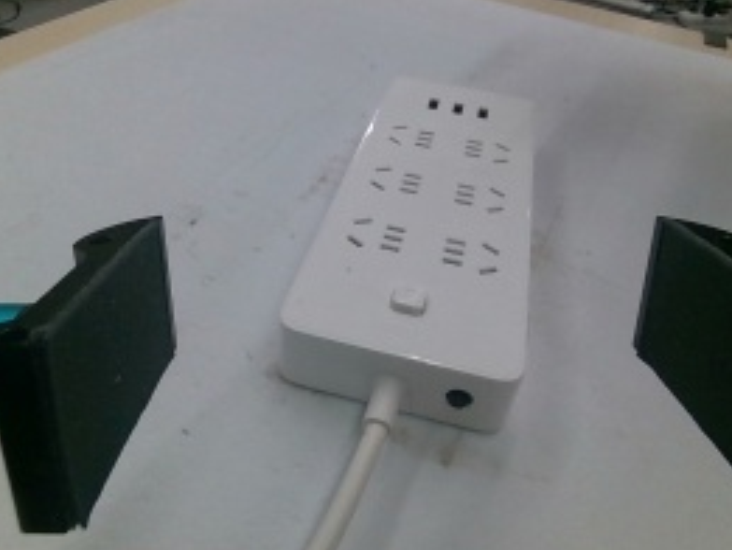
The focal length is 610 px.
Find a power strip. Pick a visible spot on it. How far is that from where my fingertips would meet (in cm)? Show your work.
Where the fingertips would meet: at (402, 284), depth ≈ 11.4 cm
Power strip: at (405, 304), depth ≈ 22.0 cm
Forward = object depth − fingertip depth = 22.0 − 11.4 = 10.6 cm
Right of the fingertips ≈ 1.0 cm
Down from the fingertips ≈ 1.4 cm
Straight-line distance = √(forward² + right² + down²) = √(10.6² + 1.0² + 1.4²) = 10.7 cm
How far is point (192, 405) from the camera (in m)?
0.217
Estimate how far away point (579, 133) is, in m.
0.397
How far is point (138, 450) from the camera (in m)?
0.202
